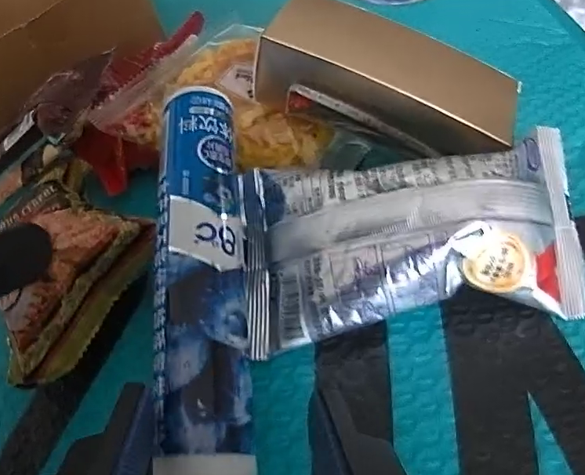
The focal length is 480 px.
Tell me the distance from the camera to the spot at pixel (x=155, y=139).
(A) 23 mm
(B) 218 mm
(C) 49 mm
(D) 104 mm
Answer:
(B)
Tell me the distance from the camera to the spot at pixel (x=310, y=59).
(A) 88 mm
(B) 166 mm
Answer:
(B)
Tell me the distance from the camera to the spot at pixel (x=508, y=371).
(A) 230 mm
(B) 384 mm
(C) 83 mm
(D) 138 mm
Answer:
(D)
Tell me the distance from the camera to the spot at pixel (x=119, y=162).
(A) 1013 mm
(B) 2148 mm
(C) 478 mm
(D) 226 mm
Answer:
(D)
Tell me the distance from the camera to the spot at pixel (x=171, y=235).
(A) 47 mm
(B) 98 mm
(C) 68 mm
(D) 142 mm
Answer:
(D)
